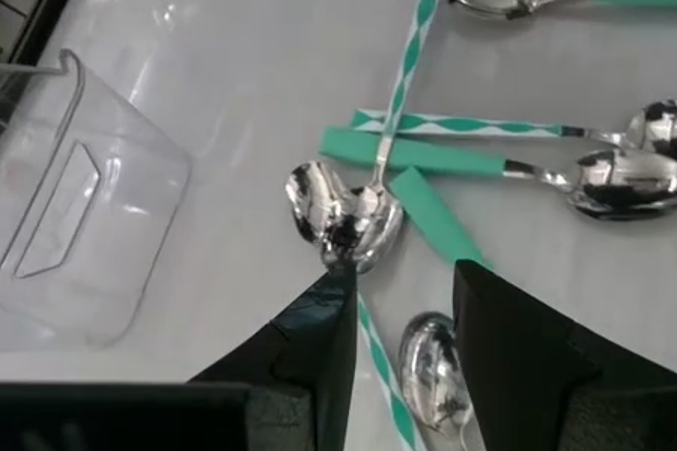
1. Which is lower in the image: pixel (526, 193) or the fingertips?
The fingertips.
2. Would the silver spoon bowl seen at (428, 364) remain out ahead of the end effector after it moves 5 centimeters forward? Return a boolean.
True
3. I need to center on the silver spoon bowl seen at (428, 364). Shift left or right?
Right.
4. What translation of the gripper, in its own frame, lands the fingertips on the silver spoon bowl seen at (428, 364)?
Right: 2.5 centimeters, down: 9.8 centimeters, forward: 9.6 centimeters.
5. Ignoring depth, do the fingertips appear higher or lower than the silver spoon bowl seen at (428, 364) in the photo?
Higher.
